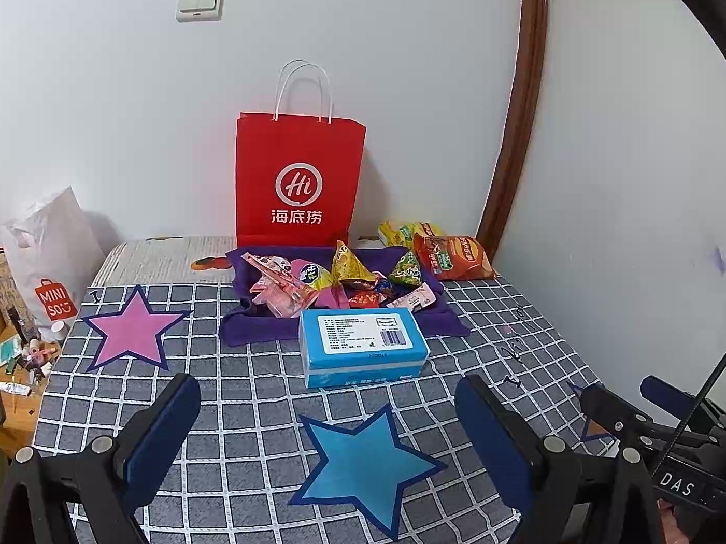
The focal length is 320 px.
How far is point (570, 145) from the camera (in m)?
0.548
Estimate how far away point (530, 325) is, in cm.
54.4
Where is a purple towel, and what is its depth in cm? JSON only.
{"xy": [251, 324], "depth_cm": 42.4}
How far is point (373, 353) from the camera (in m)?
0.374
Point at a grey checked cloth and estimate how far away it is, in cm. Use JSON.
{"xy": [222, 527], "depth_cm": 22.3}
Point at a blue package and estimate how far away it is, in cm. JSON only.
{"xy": [349, 347], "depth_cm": 37.7}
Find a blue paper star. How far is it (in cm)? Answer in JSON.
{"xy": [366, 468], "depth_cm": 30.0}
